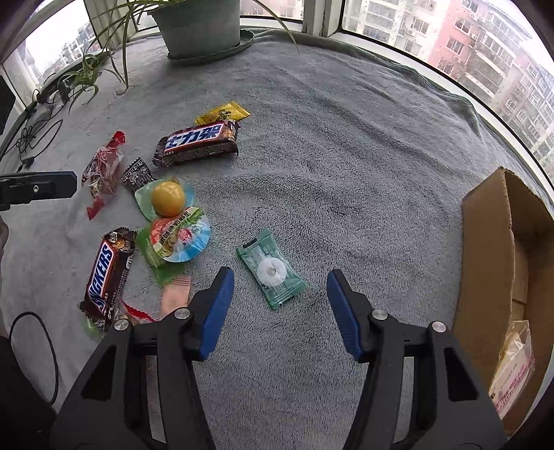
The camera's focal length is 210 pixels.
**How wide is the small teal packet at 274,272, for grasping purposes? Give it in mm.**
23 millimeters

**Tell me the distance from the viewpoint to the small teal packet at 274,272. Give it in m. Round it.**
0.13 meters

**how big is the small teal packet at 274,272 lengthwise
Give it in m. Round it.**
0.04 meters

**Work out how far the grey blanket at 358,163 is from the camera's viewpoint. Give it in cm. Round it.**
17 centimeters

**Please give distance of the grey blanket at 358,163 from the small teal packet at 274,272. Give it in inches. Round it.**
4 inches

